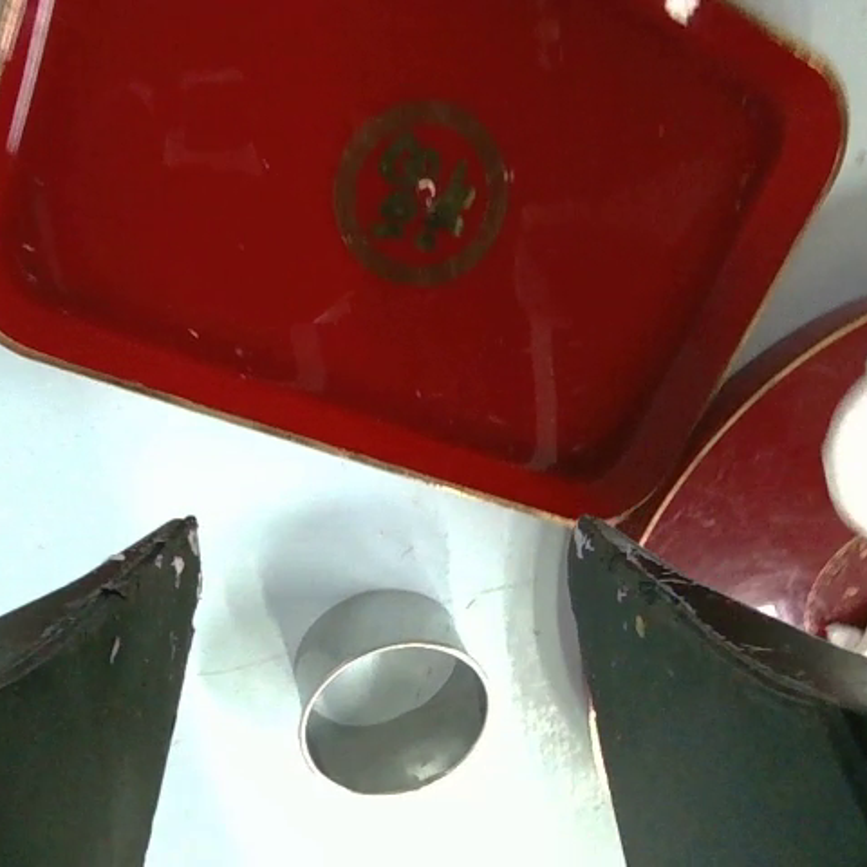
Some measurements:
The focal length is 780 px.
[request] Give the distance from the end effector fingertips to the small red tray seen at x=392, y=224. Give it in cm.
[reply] 12.9 centimetres in a straight line.
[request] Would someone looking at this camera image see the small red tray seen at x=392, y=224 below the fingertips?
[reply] No.
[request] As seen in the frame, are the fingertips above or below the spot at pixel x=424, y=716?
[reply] In the frame, the fingertips are above the spot at pixel x=424, y=716.
